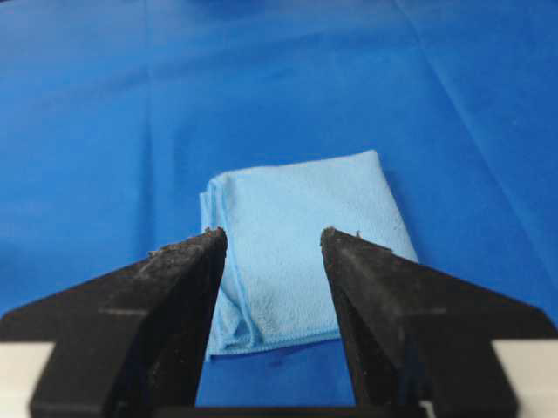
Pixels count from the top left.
How far does the towel at (275, 232) lie from the point of view of this shot? Round it.

41 centimetres

Check if pixel (176, 111) is closer to camera than pixel (546, 139).

nope

Pixel (314, 233) vs pixel (196, 51): is the first one farther from the camera?

nope

What distance is there between the towel at (275, 232) and pixel (418, 123)? Round it.

18 centimetres

